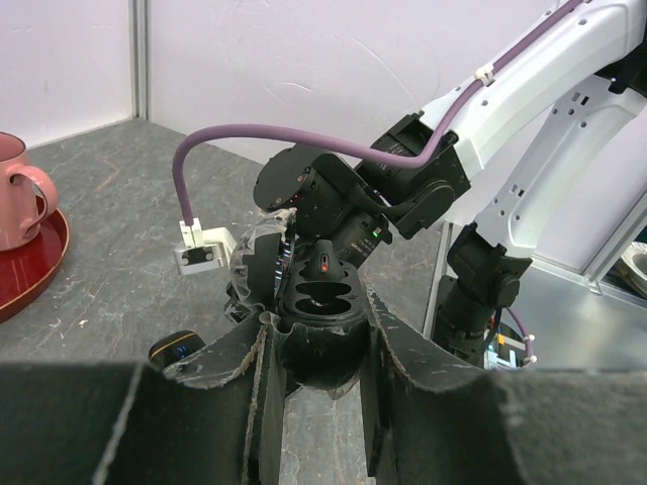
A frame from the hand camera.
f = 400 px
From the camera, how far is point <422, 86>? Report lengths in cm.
I'd estimate 70.9 centimeters.
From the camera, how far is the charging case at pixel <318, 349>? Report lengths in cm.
I'd estimate 10.1 centimeters.
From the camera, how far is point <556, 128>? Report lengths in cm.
I'd estimate 39.1 centimeters.
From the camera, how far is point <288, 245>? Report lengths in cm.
I'd estimate 12.4 centimeters.
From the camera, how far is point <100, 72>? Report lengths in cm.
I'd estimate 77.9 centimeters.
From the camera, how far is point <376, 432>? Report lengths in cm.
I'd estimate 8.4 centimeters.
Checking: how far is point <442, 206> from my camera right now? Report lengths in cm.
The camera is 32.2 centimeters from point <442, 206>.
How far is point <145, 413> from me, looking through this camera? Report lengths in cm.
Depth: 3.5 centimeters.
